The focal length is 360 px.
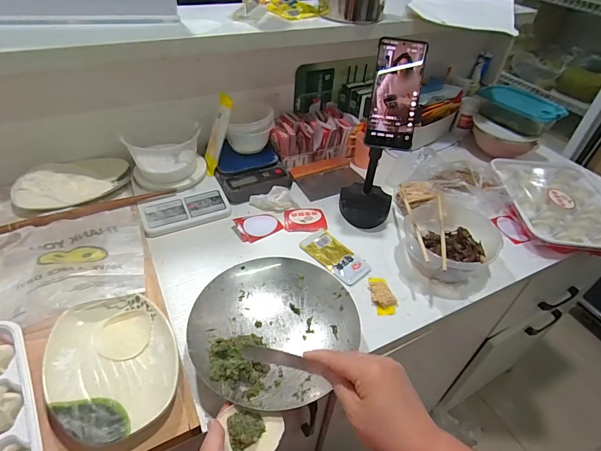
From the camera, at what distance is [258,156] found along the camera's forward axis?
2.636ft

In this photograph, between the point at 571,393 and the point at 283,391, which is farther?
the point at 571,393

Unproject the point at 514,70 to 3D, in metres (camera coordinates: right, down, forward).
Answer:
(0.995, -0.724, 1.687)

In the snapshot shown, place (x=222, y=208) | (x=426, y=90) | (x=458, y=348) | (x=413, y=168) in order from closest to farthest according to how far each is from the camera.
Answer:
(x=222, y=208)
(x=413, y=168)
(x=458, y=348)
(x=426, y=90)

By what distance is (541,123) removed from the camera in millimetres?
809

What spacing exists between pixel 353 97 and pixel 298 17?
22.2 cm

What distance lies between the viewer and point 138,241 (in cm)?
60.1

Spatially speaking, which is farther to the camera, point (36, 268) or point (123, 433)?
point (36, 268)

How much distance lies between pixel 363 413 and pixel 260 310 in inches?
9.54

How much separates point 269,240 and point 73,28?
50.3cm

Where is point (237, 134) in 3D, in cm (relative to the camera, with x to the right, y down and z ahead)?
(-12.9, -18.7, 74.5)

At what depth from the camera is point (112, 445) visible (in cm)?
38.6

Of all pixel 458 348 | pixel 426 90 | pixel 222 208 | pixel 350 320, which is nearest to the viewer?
pixel 350 320

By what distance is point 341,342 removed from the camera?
0.483 meters

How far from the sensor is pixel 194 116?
73.8 cm

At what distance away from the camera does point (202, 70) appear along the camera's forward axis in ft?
2.298

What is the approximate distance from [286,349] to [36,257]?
16.11 inches

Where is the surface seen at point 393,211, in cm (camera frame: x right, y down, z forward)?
(18.8, -2.8, 73.4)

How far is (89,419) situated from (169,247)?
0.296 m

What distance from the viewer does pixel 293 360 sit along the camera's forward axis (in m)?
0.400

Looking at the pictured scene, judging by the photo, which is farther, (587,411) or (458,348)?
(587,411)

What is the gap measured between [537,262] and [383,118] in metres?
0.398

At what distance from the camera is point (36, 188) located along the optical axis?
637 millimetres
